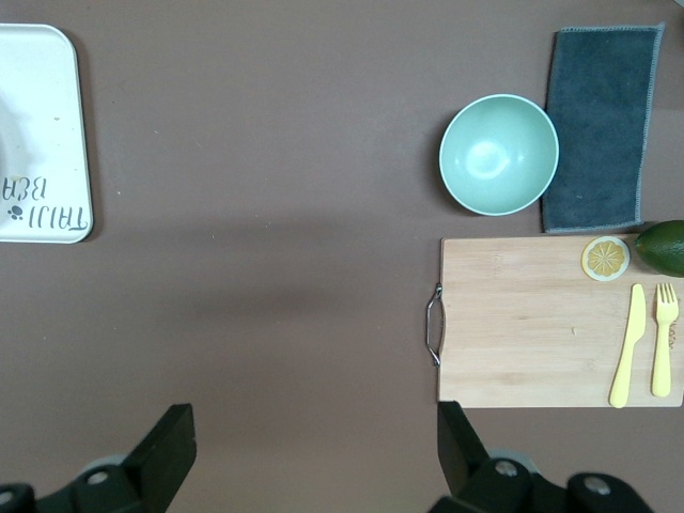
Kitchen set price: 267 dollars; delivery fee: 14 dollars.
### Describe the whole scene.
A grayish-brown surface holds a white tray with lettering on the left and a light teal bowl beside a dark blue cloth on the upper right. Below them is a light cutting board with a lemon slice, a dark green avocado-like fruit, and a pale yellow knife and fork. Black gripper parts show along the bottom edge.

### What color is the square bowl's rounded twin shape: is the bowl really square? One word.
Round

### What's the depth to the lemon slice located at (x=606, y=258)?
about 51.9 cm

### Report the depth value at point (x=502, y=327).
about 54.1 cm

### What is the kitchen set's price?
267 dollars

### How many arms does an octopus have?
Eight arms

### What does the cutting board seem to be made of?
It seems to be made of light-colored wood.

